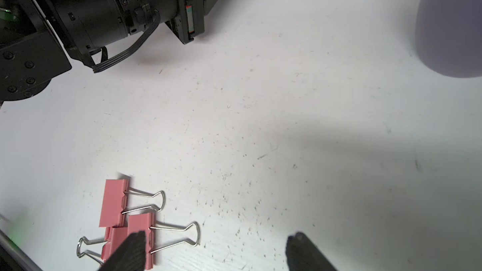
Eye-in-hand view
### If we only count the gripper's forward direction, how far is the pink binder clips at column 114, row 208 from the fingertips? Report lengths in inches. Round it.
5 in

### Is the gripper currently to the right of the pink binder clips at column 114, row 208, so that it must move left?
yes

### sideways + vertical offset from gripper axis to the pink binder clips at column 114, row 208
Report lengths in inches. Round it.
left 5 in and down 5 in

